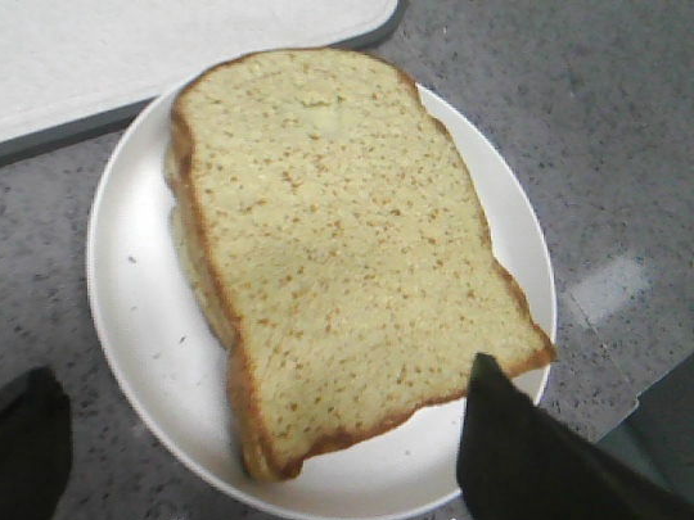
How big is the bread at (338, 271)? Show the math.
Actual size ≈ 13.5 cm
Endpoints: (243, 58), (405, 420)
Size in the image = sqrt((405 - 243)^2 + (420 - 58)^2) = 397 px
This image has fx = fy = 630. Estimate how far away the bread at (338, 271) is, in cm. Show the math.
Distance from the camera = focal length * actual size / size in the image = 630 * 13.5 / 397 = 21.4 cm
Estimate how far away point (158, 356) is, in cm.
21.4
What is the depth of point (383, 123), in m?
0.228
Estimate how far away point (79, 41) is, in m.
0.245
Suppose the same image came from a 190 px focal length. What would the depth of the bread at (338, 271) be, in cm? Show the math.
Distance from the camera = focal length * actual size / size in the image = 190 * 13.5 / 397 = 6.5 cm
